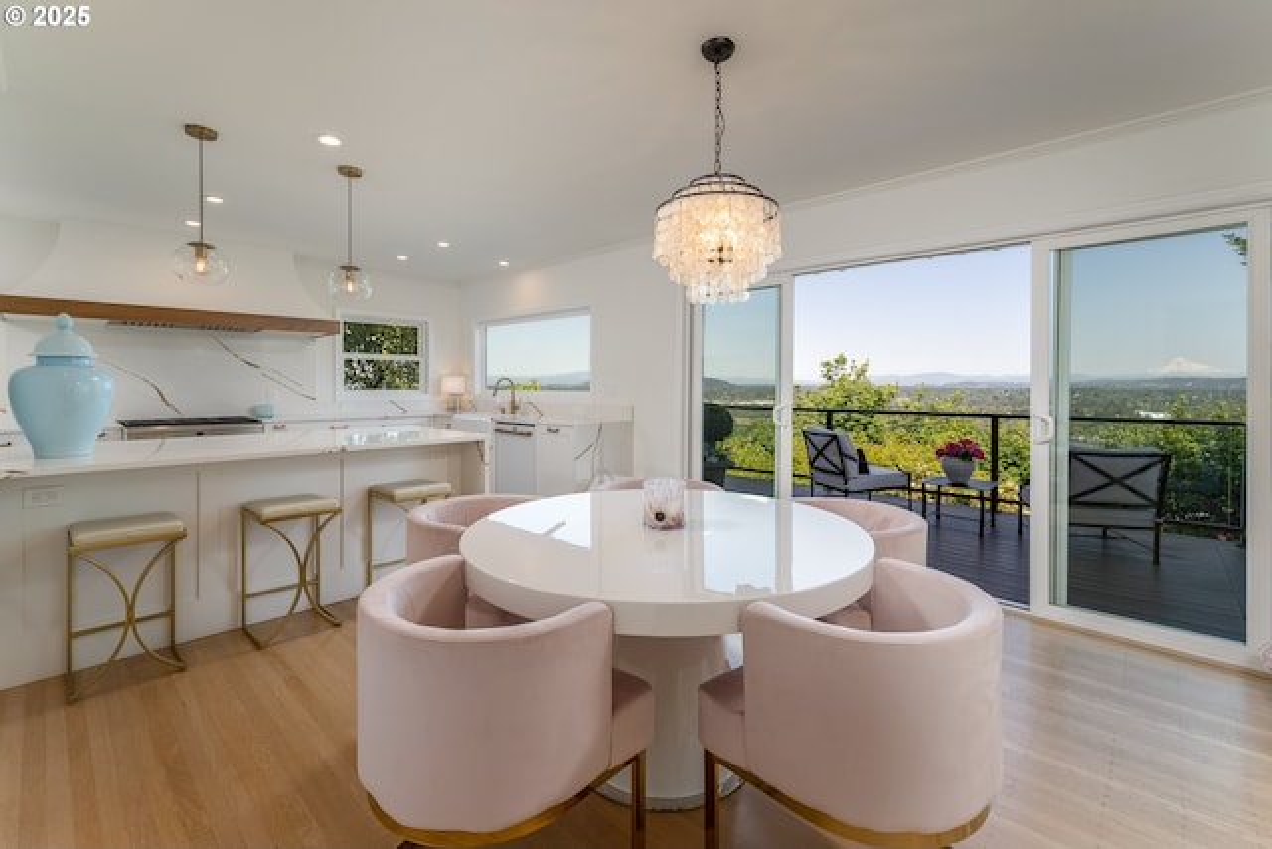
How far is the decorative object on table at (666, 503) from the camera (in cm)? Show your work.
Opposite edges: (663, 477), (663, 530)
Actual size ≈ 17.4 cm
Size in the image = 530 − 477 = 53 px
Focal length ≈ 570 px
Depth = focal length × actual size ÷ size in the image = 570 × 17.4 ÷ 53 = 187.1 cm
